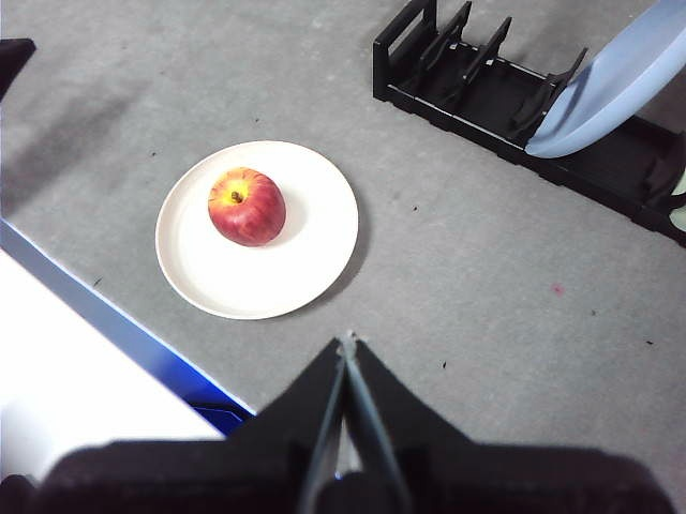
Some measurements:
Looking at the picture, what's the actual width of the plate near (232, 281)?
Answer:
19.9 centimetres
